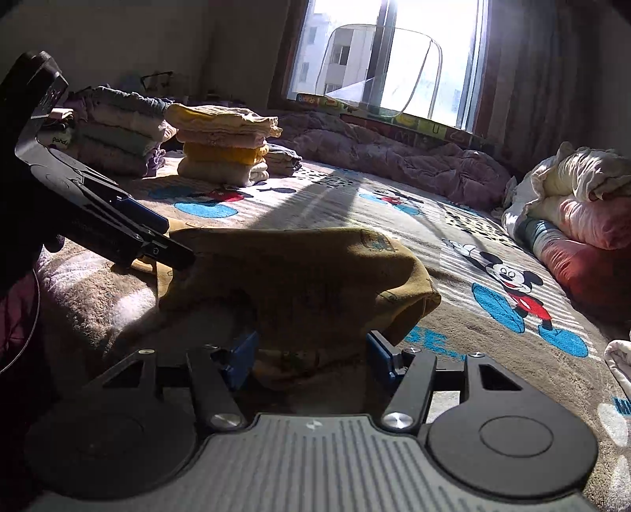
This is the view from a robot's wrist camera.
**Question:** Could you tell me how far apart pixel 119,209 and pixel 391,55 really are? Roughly is fine.
**Answer:** 208cm.

**Question:** Could you tell me how far apart pixel 251,135 and pixel 435,242 really are? Roughly is fine.
**Answer:** 47cm.

**Question:** Could you tell me how far apart pixel 128,292 and pixel 261,114 really are? Roughly is fine.
**Answer:** 203cm.

**Question:** quick check: pixel 435,242 or pixel 128,292 closer to cam?
**Answer:** Pixel 128,292.

**Question:** Determine whether pixel 119,209 or pixel 251,135 is closer to the camera.
**Answer:** Pixel 119,209.

**Question:** distance camera pixel 391,55
Roughly is fine.
**Answer:** 157cm.

**Question:** Is pixel 533,432 or pixel 261,114 the nearer one?
**Answer:** Pixel 533,432.

